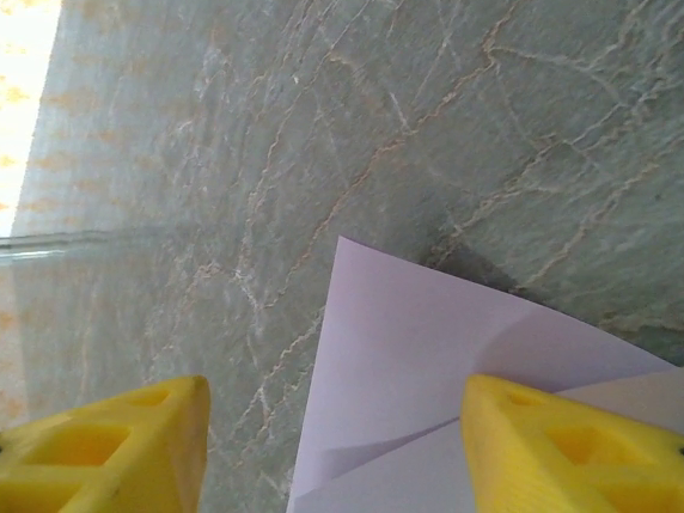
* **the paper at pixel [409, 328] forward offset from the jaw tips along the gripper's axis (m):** 0.02
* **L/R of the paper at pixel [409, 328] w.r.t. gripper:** right
